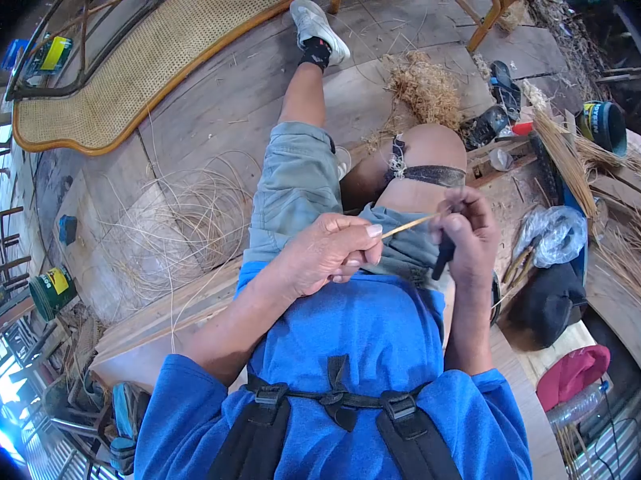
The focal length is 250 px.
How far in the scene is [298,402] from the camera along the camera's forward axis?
19.1cm

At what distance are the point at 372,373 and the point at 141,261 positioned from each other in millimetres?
1017

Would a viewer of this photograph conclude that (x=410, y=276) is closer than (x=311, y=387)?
No

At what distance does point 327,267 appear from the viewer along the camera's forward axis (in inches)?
8.98

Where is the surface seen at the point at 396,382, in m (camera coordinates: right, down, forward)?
(0.076, 0.144, 0.210)

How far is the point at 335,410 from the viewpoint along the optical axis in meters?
0.186

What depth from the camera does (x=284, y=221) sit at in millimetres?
386

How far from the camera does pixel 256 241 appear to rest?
407 mm

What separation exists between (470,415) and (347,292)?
21.3 cm

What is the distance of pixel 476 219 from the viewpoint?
0.223 meters

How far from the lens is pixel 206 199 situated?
2.443ft

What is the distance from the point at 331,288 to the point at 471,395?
0.731 ft

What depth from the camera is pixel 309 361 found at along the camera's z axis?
0.750 feet

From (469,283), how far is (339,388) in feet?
0.587

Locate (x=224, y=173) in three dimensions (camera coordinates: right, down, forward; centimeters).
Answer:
(-30.7, -21.3, 72.6)

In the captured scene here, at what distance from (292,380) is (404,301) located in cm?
16.7

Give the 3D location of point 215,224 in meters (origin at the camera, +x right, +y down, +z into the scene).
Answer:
(-0.347, -0.052, 0.764)

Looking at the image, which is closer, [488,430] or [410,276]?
[488,430]

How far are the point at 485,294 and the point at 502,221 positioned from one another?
1.032 ft

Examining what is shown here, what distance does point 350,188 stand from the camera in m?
0.480
